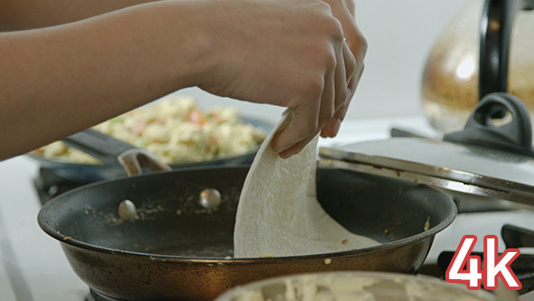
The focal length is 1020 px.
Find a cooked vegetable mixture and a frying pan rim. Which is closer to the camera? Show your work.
Cooked vegetable mixture: at (174, 132), depth: about 104.2 cm
Frying pan rim: at (185, 258), depth: about 55.5 cm
Depths: 55.5 < 104.2
Closer to the camera: frying pan rim
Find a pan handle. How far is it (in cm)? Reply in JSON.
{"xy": [115, 151], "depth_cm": 80.9}
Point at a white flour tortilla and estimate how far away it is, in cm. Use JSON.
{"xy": [286, 208], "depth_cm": 70.2}
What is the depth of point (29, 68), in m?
0.546
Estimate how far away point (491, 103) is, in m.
0.790
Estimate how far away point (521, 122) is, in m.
0.762
